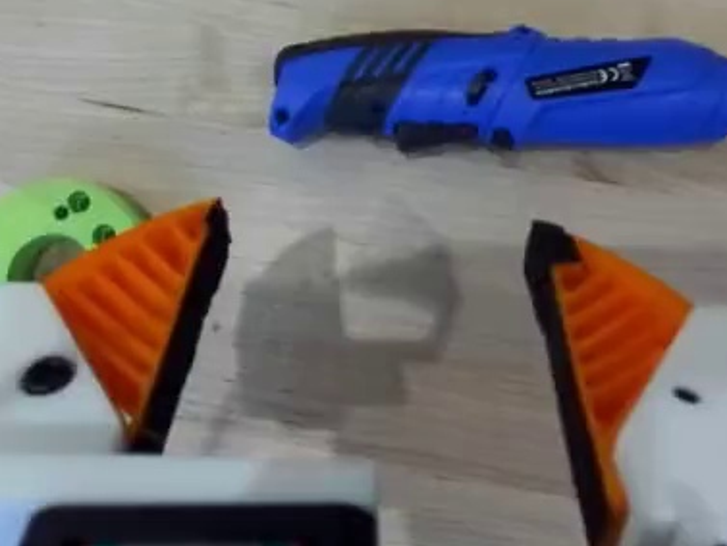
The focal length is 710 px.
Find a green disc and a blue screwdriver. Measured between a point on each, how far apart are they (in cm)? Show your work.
Green disc: at (27, 234), depth ≈ 30.6 cm
Blue screwdriver: at (511, 87), depth ≈ 28.5 cm
Gap across the image ≈ 21.4 cm
Depth gap = 30.6 - 28.5 = 2.1 cm
Straight-line distance = √(gap across the image² + depth gap²) = √(21.4² + 2.1²) = 21.5 cm
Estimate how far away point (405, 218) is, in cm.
32.1
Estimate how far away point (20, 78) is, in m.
0.340
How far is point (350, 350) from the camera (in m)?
0.312
